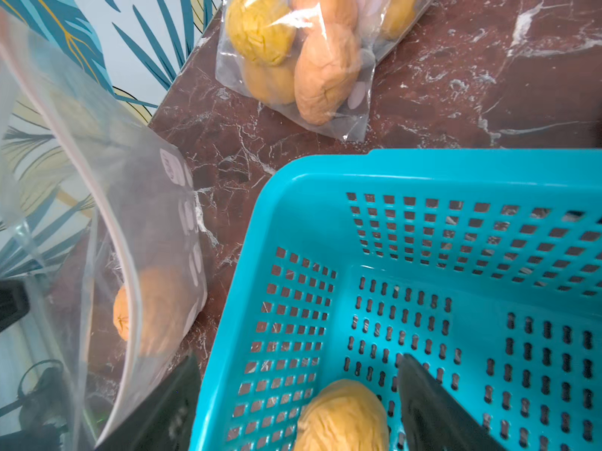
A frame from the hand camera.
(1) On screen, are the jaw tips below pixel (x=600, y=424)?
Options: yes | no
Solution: no
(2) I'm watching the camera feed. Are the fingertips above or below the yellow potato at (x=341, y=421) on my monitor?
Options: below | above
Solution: above
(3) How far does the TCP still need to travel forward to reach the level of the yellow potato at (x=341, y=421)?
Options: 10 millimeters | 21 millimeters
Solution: 21 millimeters
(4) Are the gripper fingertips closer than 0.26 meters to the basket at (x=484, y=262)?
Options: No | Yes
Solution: Yes
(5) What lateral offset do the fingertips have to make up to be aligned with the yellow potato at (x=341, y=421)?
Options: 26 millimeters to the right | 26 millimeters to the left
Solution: 26 millimeters to the right
